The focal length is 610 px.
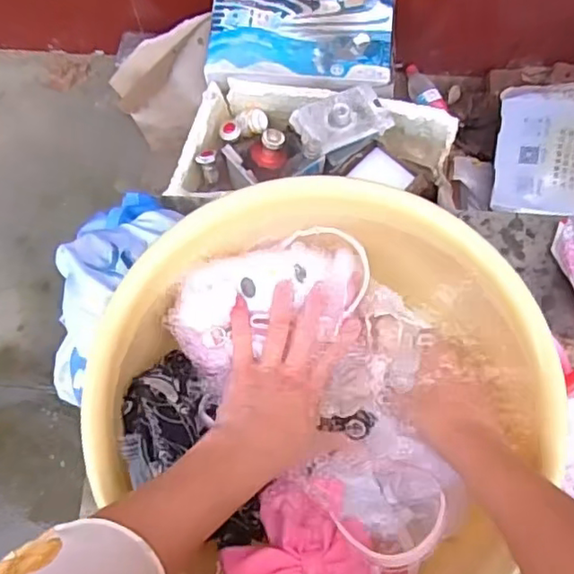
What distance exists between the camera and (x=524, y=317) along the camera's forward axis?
508 mm

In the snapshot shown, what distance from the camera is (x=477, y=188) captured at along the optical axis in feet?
5.412

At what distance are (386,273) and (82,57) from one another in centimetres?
156.9

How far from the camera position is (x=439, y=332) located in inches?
21.33

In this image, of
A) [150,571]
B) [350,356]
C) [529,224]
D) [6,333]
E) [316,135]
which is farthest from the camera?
[6,333]

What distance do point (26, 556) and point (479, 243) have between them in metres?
0.416

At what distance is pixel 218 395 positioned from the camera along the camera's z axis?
0.520 m

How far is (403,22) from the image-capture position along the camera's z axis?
1.718 meters

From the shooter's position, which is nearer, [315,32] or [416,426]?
[416,426]

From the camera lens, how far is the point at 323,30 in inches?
57.95

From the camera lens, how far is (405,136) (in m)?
1.476

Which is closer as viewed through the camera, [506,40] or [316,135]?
[316,135]

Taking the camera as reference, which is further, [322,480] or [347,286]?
[347,286]

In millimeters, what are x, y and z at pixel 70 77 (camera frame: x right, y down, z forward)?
(-628, -607, 1795)

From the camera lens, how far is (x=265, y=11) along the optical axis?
1.485m

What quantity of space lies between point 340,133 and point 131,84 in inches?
27.54

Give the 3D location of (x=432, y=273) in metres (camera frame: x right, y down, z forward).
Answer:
(0.133, -0.012, 0.562)

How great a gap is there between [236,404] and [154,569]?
152 mm

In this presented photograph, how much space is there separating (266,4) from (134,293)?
3.945 ft

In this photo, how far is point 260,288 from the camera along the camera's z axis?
22.20 inches

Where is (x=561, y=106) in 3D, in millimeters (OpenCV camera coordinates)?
(726, -477, 1635)

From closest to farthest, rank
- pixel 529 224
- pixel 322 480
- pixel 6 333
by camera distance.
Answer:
pixel 322 480, pixel 529 224, pixel 6 333

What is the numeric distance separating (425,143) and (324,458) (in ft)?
3.678
